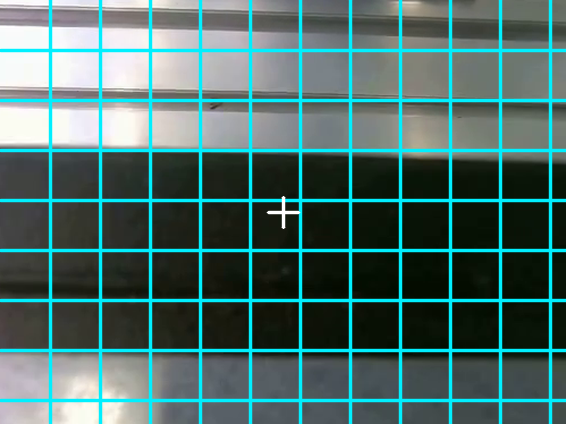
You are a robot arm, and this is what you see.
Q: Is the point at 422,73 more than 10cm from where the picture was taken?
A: Yep
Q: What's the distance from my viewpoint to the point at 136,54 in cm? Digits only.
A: 21.0
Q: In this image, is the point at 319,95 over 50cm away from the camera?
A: Nope
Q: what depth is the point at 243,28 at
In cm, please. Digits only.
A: 21.6
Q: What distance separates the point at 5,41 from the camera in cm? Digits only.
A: 20.5
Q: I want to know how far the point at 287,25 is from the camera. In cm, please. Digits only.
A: 21.9
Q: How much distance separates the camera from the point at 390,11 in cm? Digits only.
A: 22.2
